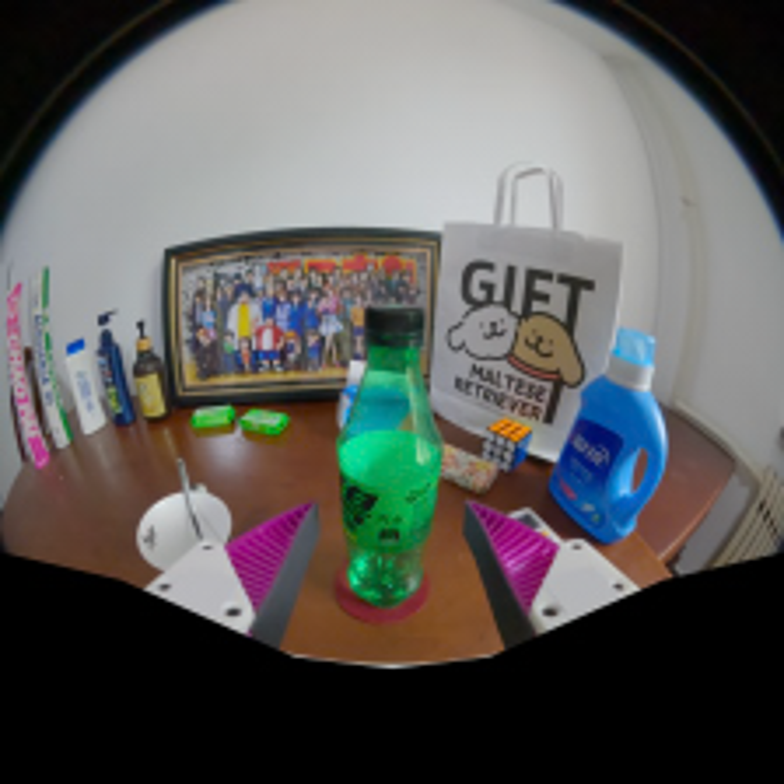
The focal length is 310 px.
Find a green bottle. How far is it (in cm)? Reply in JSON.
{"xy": [390, 446], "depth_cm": 16.0}
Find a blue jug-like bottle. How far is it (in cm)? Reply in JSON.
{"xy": [617, 418], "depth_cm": 26.0}
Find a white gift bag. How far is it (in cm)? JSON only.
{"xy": [523, 316], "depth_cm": 41.4}
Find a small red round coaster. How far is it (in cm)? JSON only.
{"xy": [348, 603], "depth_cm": 22.6}
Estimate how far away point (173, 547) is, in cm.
19.4
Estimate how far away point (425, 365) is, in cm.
65.2
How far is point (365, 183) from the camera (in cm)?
54.7
